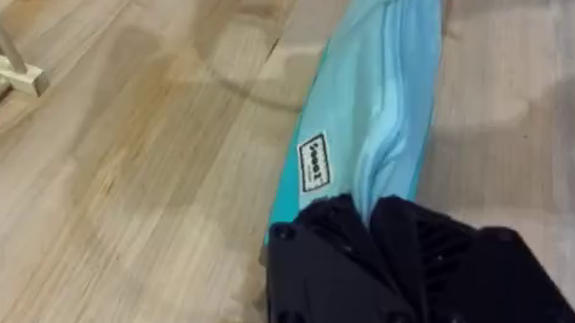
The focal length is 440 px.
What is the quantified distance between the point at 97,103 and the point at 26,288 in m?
0.139

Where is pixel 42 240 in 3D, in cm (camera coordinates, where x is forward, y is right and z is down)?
(25.6, -14.7, 4.7)

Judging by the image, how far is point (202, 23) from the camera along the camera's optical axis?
1.239 feet

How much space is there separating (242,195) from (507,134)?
206mm

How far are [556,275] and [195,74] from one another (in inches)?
11.12

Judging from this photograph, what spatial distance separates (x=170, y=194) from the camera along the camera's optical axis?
0.283 metres

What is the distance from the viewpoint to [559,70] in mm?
389

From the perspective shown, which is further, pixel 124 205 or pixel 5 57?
pixel 5 57

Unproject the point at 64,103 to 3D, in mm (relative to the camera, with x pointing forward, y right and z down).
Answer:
(315, -163, -43)

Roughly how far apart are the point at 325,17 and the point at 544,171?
214 millimetres

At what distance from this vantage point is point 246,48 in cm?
36.5

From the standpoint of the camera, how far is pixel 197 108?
1.068 feet

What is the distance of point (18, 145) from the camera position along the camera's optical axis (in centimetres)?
29.1

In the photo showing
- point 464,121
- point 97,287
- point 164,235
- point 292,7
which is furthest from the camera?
point 292,7

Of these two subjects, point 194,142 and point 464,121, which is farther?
point 464,121

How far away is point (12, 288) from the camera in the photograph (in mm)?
238

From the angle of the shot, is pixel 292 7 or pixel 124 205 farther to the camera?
pixel 292 7

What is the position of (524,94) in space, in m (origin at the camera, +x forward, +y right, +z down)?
(0.368, 0.190, -0.053)

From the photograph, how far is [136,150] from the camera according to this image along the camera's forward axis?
0.979 feet

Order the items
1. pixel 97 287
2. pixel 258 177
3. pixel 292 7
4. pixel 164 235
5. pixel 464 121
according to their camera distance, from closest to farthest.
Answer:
pixel 97 287, pixel 164 235, pixel 258 177, pixel 464 121, pixel 292 7

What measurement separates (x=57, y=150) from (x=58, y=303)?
10.6 centimetres

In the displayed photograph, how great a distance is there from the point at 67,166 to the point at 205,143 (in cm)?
9.3

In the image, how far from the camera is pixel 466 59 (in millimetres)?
384
